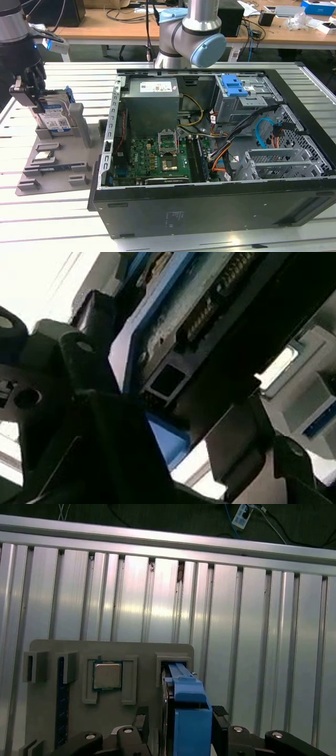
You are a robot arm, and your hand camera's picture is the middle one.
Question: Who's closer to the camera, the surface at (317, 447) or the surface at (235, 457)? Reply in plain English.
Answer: the surface at (235, 457)

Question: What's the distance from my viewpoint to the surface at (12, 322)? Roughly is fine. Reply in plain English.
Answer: Approximately 10 centimeters.

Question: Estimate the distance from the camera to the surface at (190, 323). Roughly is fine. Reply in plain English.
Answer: It's about 11 centimeters away.

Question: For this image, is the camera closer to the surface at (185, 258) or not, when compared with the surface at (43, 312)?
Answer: Yes.

